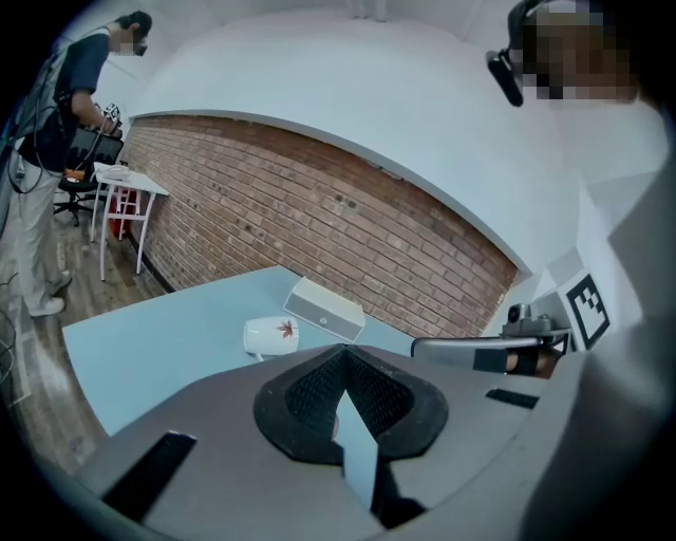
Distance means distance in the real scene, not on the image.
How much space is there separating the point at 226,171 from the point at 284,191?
44.7cm

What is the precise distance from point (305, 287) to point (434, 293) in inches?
25.04

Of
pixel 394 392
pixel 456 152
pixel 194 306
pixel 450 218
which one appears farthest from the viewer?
pixel 450 218

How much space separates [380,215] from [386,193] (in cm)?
10.8

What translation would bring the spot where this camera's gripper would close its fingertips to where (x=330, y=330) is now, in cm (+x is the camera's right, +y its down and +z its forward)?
(-3.9, 12.6, 34.6)

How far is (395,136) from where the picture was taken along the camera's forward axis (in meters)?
0.538

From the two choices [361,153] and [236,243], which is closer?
[361,153]

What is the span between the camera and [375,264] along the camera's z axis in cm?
74.4

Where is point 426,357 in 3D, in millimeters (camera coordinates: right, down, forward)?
(71, 73, 114)

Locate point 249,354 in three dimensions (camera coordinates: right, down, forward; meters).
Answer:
(-0.169, 0.158, 0.254)

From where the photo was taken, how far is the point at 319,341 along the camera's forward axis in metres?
0.400

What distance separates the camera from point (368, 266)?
2.456ft

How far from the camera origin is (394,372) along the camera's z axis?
69mm

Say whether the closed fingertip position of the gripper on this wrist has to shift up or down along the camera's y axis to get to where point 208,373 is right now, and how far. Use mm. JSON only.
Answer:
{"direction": "down", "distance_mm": 104}

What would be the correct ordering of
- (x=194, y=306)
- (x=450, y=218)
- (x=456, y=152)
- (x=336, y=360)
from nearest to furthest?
1. (x=336, y=360)
2. (x=194, y=306)
3. (x=456, y=152)
4. (x=450, y=218)

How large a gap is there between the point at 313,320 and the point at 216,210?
901 millimetres

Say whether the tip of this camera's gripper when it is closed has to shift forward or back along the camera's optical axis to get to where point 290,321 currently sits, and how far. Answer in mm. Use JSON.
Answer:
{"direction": "forward", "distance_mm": 181}

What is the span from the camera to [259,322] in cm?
26.0

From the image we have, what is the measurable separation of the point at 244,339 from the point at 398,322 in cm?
71.2

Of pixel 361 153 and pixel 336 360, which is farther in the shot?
pixel 361 153

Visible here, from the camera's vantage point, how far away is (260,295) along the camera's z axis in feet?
1.479

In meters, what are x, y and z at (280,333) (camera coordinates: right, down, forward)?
(-0.107, 0.113, 0.263)

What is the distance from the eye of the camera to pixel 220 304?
320 millimetres

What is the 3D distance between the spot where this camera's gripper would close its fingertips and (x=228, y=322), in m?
0.312

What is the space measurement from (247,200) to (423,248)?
37.32 inches

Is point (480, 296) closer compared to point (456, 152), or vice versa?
point (456, 152)

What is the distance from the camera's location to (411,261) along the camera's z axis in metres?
0.726
